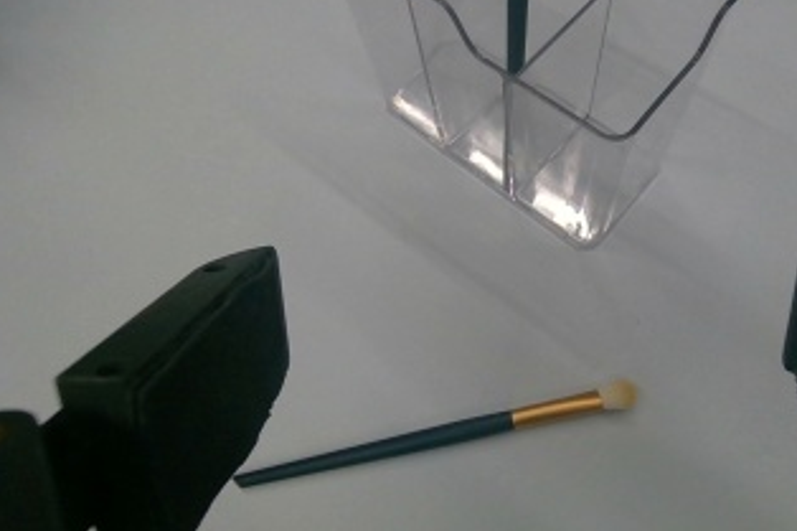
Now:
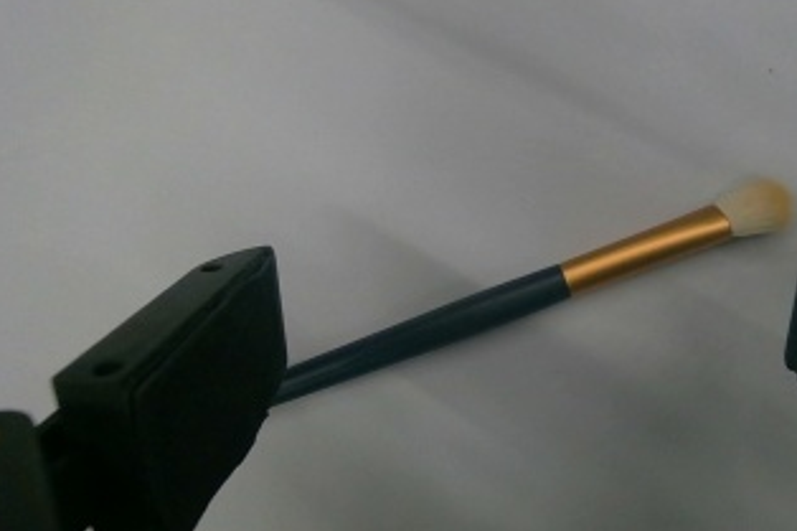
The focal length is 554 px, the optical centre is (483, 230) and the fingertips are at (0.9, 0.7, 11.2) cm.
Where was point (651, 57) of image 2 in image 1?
[575, 304]
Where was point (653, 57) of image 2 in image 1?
[577, 304]
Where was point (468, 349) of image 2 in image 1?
[440, 454]
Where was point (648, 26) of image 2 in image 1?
[577, 287]
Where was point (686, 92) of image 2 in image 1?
[591, 326]
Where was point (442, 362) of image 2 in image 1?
[424, 459]
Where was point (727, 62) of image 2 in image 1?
[615, 313]
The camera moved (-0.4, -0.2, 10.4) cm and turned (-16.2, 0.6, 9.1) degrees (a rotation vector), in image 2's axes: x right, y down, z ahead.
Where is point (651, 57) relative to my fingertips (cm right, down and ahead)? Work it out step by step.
Same point in image 1: (575, 304)
Lens distortion: small
With the camera's turn undone = (575, 304) rotated by (16.2, -0.6, -9.1) degrees = (568, 132)
Disparity in x = 568 - 651 = -83 px
Pixels from centre = 568 - 483 = 85 px
Depth = (focal length * move right - pixels from centre * move ahead) / disparity = (554 * (-0.4) - 85 * 10.4) / (-83) = (-221.6 - 884) / (-83) = -1105.6 / (-83) = 13.3 cm
Right of the camera = (x - centre x) * depth / focal length = (651 - 483) * 13.3 / 554 = 4.0 cm
Down from the camera = (y - centre y) * depth / focal length = (57 - 230) * 13.3 / 554 = -4.2 cm
From the fingertips = (right, down, depth) - fingertips = (4.0, -4.2, 13.3) - (0.9, 0.7, 11.2) = (3.1, -4.9, 2.1) cm
If I closed now, would that point be between the fingertips? no
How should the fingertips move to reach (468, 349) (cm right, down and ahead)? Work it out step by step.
Same point in image 1: (440, 454)
Lens distortion: small
With the camera's turn undone = (440, 454) rotated by (16.2, -0.6, -9.1) degrees = (459, 291)
Disparity in y = 291 - 349 = -58 px
Pixels from centre = 291 - 230 = 61 px
Depth = (focal length * move down - pixels from centre * move ahead) / disparity = (554 * (-0.2) - 61 * 10.4) / (-58) = (-110.8 - 634.4) / (-58) = -745.2 / (-58) = 12.8 cm
Right of the camera = (x - centre x) * depth / focal length = (468 - 483) * 12.8 / 554 = -0.3 cm
Down from the camera = (y - centre y) * depth / focal length = (349 - 230) * 12.8 / 554 = 2.7 cm
From the fingertips = (right, down, depth) - fingertips = (-0.3, 2.7, 12.8) - (0.9, 0.7, 11.2) = (-1.2, 2.0, 1.6) cm
If I closed now, would that point be between the fingertips? no
